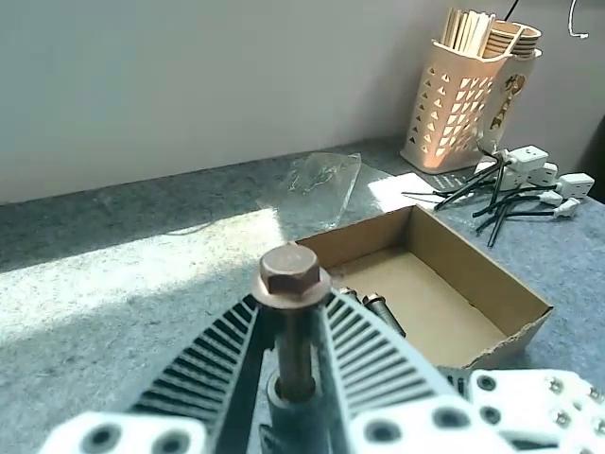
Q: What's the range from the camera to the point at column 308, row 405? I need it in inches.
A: About 5.0 inches.
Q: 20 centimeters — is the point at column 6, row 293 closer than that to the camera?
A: nope
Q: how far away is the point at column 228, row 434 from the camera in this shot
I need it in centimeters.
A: The point at column 228, row 434 sits about 8.5 centimeters away.
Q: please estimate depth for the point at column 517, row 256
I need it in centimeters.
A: Approximately 46.2 centimeters.
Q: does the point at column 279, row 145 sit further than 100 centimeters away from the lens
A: nope
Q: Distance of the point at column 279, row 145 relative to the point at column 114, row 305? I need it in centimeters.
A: My estimate is 30.7 centimeters.
